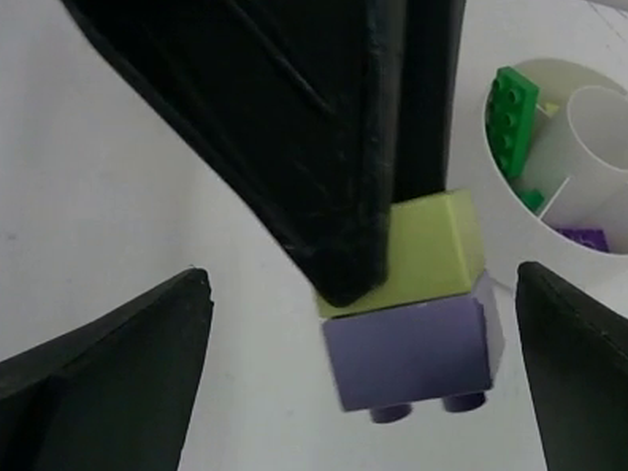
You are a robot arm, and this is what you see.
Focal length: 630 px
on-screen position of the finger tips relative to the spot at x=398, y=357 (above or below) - Above.
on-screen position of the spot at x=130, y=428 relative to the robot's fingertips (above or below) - Below.
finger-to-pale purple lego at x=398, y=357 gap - 1.2 inches.
